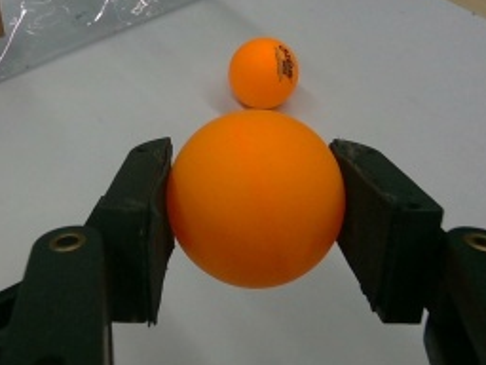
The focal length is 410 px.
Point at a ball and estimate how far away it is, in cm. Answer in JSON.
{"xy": [264, 67], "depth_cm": 22.0}
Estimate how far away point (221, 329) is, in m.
0.163
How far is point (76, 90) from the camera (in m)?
0.249
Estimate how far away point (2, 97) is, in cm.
24.2
